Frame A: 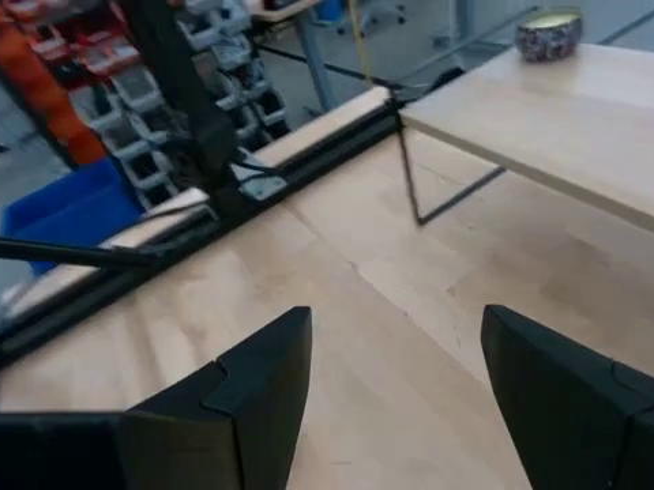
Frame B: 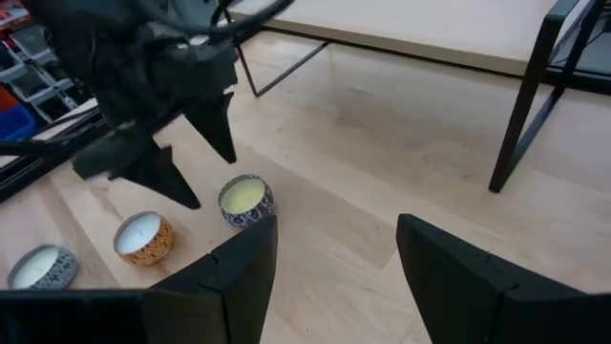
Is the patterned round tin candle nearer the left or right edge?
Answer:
left
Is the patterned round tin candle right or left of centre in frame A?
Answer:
right
